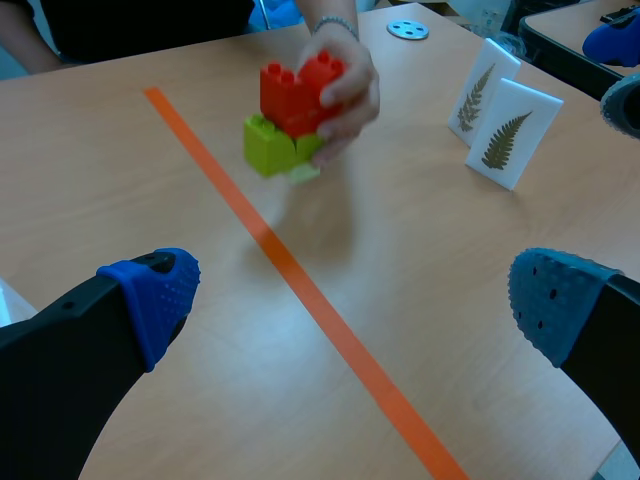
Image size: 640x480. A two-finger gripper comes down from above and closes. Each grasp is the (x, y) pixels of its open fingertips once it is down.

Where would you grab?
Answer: [[478, 100], [555, 136]]

